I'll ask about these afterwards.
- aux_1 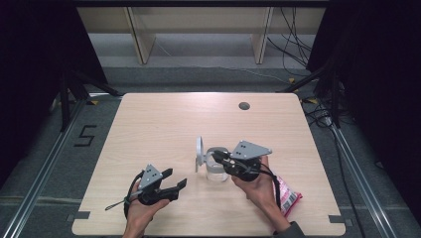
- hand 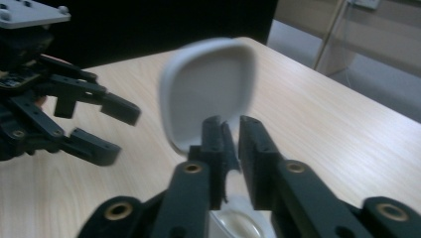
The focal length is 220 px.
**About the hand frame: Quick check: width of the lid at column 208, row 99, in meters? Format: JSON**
{"result_m": 0.074}

